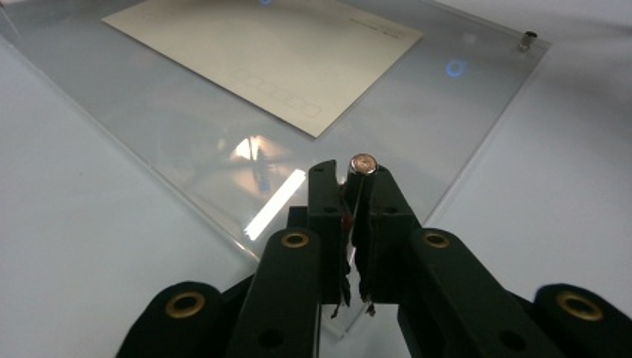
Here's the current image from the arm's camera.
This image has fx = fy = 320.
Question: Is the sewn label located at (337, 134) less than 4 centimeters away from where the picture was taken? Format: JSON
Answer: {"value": null}

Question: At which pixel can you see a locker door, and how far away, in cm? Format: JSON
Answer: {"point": null, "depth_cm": null}

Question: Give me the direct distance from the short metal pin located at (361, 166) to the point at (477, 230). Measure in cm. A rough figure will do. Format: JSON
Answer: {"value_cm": 9}

